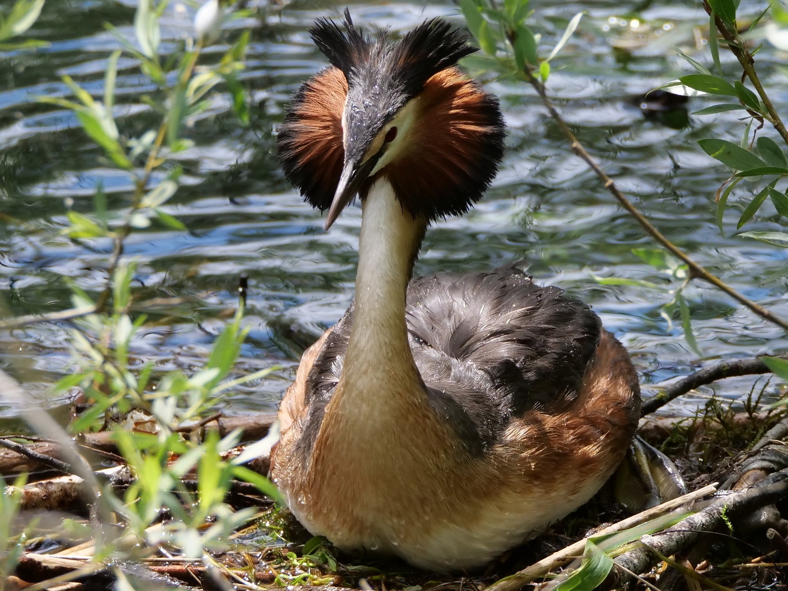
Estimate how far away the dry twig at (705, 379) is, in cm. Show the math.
Edges: (641, 404), (763, 362)
Real size ≈ 7.3 cm
Size in the image = √((763 − 641)² + (404 − 362)²) = 129 px
Focal length ≈ 8850 px
Depth = focal length × real size / size in the image = 8850 × 7.3 / 129 = 500.8 cm
